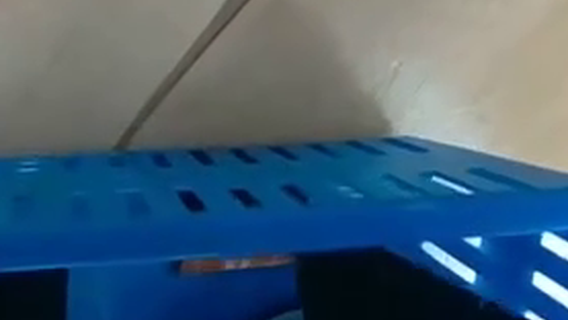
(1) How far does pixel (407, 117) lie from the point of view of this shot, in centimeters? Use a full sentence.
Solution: The depth of pixel (407, 117) is 13.7cm.
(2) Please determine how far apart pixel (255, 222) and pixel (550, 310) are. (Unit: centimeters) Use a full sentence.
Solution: The actual distance between pixel (255, 222) and pixel (550, 310) is close to 7.4cm.
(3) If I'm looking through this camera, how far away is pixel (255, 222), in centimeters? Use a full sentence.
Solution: From the lens, pixel (255, 222) is about 7.4cm away.
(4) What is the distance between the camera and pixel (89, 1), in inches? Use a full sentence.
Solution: The camera sees pixel (89, 1) at a depth of 4.3in.
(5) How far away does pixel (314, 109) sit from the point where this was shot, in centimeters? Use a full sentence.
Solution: Relative to the camera, pixel (314, 109) sits at a depth of 13.0cm.
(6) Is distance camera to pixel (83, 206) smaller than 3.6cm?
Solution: No.
